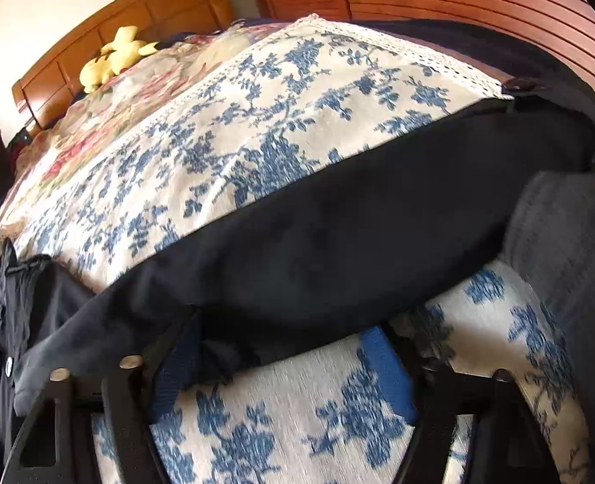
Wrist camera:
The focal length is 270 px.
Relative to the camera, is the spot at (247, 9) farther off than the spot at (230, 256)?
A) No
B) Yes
B)

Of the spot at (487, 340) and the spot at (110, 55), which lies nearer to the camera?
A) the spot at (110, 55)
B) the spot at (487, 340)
B)

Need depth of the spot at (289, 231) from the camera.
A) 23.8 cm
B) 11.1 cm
B)

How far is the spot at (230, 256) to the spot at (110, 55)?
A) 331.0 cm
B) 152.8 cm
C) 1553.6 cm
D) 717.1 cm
B)

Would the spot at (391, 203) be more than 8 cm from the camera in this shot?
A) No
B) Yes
B)

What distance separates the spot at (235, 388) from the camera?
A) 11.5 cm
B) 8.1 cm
A)

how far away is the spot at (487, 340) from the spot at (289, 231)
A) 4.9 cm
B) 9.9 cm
B)

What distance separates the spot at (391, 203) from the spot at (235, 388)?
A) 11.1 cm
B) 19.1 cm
A)

